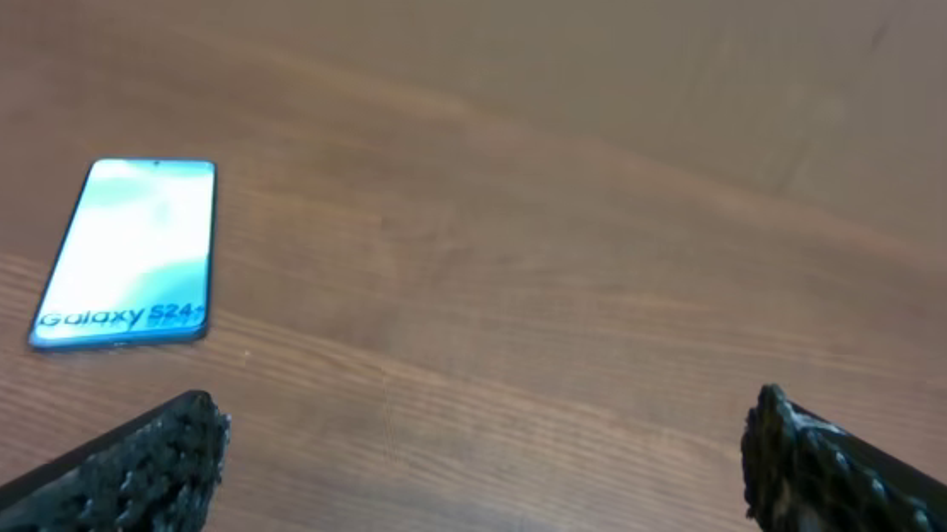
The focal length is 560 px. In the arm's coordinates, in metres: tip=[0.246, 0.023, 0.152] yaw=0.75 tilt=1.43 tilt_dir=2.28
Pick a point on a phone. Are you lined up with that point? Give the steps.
Phone: pixel (128, 282)
Where the gripper would land if lowered straight down: below the image
Error right in the image ≈ -0.156 m
Error up in the image ≈ 0.163 m
Image right, in the arm's axes = (cos(yaw), sin(yaw)) = (cos(0.75), sin(0.75)) = (0.732, 0.682)
Image up, in the arm's axes = (-sin(yaw), cos(yaw)) = (-0.682, 0.732)
Move = error right × image right + error up × image up = -0.156 × (0.732, 0.682) + 0.163 × (-0.682, 0.732) = (-0.225, 0.013) m
New position = tip + move = (0.246, 0.023) + (-0.225, 0.013) = (0.021, 0.036) m
Length of the move = √((-0.225)² + 0.013²) = 0.225 m
Lined up (within 0.02 m)? 0.225 ≥ 0.02, so no
